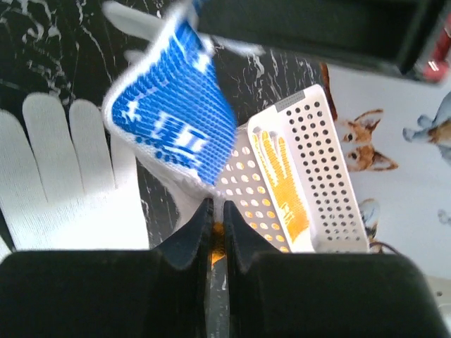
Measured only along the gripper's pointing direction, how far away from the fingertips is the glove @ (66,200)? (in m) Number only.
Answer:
0.038
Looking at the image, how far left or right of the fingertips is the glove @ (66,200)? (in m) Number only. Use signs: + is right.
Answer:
-0.119
